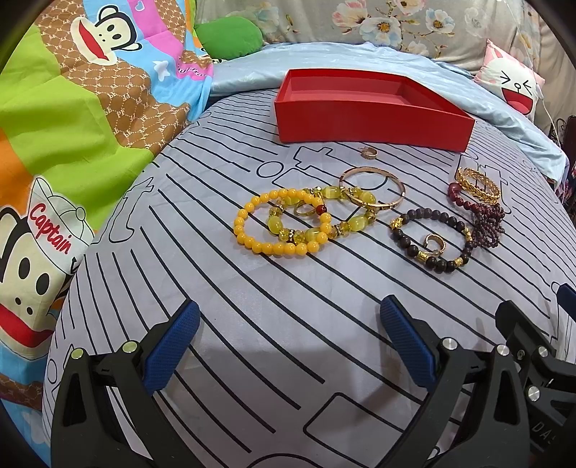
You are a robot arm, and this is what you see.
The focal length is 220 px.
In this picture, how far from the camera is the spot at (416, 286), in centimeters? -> 11.9 centimeters, roughly.
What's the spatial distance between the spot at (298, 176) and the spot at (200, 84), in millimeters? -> The distance is about 398 millimeters.
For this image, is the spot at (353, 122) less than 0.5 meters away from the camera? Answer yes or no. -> Yes.
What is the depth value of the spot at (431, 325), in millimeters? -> I'd say 102 millimeters.
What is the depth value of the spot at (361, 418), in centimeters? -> About 7.6 centimeters.
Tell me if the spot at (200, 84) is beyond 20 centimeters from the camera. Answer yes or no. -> Yes.
